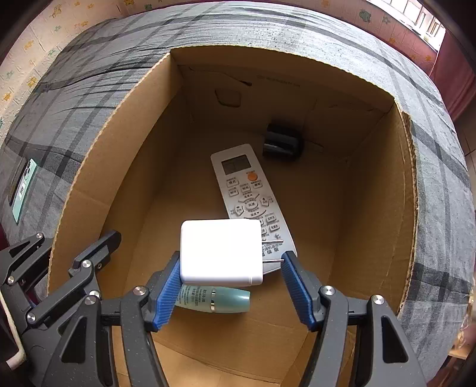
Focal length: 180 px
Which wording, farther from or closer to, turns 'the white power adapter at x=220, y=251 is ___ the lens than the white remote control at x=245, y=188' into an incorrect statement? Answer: farther from
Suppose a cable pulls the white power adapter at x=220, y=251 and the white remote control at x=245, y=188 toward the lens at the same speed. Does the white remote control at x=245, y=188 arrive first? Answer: no
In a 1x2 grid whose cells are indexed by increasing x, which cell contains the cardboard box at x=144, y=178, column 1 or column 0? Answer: column 0
